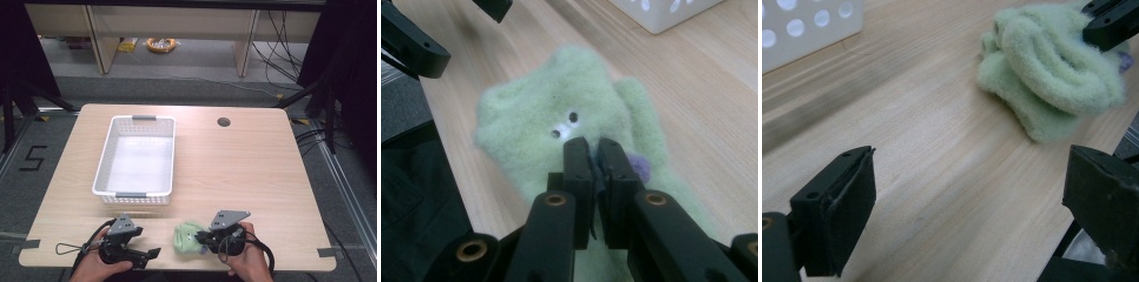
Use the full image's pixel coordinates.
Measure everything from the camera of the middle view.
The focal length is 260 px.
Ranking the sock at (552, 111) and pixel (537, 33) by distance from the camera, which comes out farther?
Pixel (537, 33), by depth.
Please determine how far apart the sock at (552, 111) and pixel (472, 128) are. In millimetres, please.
Around 99 mm, point to point.
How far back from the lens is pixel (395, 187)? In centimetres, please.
I'd say 25.9 cm.
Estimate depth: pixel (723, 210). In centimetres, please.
Pixel (723, 210) sits about 13.1 cm away.
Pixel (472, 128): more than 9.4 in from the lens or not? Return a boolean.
false
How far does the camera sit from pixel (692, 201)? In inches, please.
I'd estimate 4.9 in.
